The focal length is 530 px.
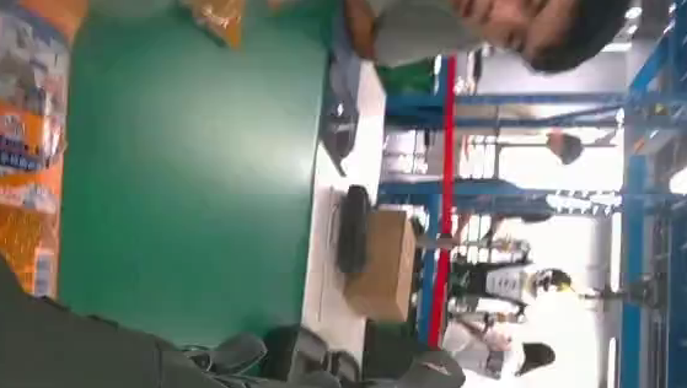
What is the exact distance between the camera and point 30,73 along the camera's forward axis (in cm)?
25.4

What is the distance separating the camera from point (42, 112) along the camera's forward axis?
26.0cm

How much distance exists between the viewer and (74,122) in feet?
1.19

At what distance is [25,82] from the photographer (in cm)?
25.1

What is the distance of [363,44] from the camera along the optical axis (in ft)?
3.56

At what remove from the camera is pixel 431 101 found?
2.62m
